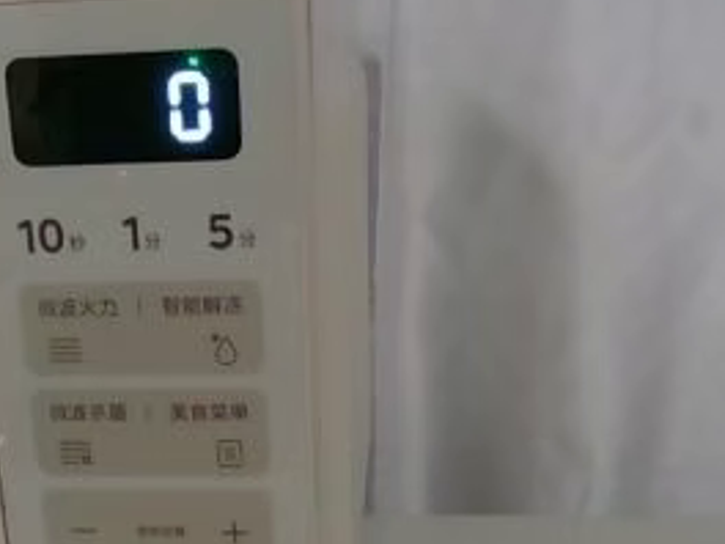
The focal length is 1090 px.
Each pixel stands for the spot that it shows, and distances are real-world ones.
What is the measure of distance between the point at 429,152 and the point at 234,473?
35.6cm

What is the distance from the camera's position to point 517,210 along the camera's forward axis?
597 millimetres

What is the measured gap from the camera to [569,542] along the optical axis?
0.505m

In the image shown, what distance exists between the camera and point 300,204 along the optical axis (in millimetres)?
248

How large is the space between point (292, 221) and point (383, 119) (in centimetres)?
34.6

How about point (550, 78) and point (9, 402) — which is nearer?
point (9, 402)

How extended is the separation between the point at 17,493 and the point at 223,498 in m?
0.053

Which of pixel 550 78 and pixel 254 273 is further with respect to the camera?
pixel 550 78

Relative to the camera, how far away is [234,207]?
247mm

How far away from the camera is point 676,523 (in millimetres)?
526

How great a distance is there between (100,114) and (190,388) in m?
0.067

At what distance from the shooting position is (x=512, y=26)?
57.7 centimetres

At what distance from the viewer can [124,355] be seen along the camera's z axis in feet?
0.834

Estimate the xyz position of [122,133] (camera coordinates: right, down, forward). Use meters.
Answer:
(-0.054, -0.031, 0.243)

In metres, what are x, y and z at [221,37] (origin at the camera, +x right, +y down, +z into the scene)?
(-0.031, -0.050, 0.238)

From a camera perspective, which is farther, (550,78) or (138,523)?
(550,78)

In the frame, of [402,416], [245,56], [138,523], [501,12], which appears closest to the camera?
[245,56]

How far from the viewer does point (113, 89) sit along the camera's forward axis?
9.47 inches

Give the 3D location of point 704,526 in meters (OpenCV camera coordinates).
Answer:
(0.162, 0.122, 0.523)

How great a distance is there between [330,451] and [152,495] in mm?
50

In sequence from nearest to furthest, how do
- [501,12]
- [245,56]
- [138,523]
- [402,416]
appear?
1. [245,56]
2. [138,523]
3. [501,12]
4. [402,416]

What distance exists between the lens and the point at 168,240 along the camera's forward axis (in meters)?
0.248

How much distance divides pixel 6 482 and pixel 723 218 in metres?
0.439
